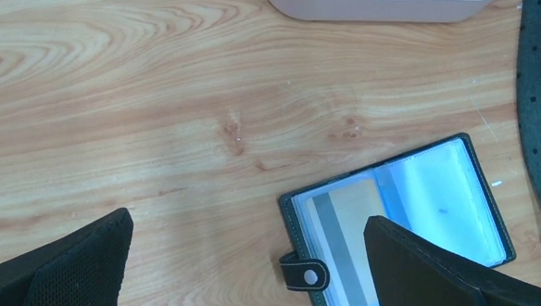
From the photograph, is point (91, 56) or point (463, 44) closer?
point (91, 56)

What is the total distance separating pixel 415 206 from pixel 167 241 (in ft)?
0.599

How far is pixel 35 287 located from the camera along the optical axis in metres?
0.080

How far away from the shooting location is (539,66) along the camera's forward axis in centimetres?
32.4

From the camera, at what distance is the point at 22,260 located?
9.5 centimetres

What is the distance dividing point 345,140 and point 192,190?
123 millimetres

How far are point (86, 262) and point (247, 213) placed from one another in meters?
0.194

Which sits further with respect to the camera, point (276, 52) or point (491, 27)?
point (491, 27)

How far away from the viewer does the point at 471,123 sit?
0.326 meters

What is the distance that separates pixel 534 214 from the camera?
0.320 metres

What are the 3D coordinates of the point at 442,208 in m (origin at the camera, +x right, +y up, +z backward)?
(0.124, -0.040, -0.294)

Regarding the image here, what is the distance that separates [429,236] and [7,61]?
1.119 feet

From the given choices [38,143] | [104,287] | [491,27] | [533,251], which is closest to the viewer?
[104,287]

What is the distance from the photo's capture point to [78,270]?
101mm

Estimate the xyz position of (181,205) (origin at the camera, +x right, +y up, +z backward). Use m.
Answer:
(-0.067, -0.039, -0.293)

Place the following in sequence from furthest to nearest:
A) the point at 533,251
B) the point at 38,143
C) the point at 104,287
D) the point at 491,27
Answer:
the point at 491,27, the point at 533,251, the point at 38,143, the point at 104,287

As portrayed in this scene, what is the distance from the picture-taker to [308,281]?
0.855 feet

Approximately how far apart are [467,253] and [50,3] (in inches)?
14.47

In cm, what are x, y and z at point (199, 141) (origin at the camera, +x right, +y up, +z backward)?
(-5.4, 0.9, -30.2)

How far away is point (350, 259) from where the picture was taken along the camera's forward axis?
28.9 centimetres

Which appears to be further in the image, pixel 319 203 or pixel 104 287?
pixel 319 203

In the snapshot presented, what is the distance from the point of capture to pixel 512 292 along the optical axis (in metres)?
0.079

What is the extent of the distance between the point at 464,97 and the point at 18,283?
1.092ft
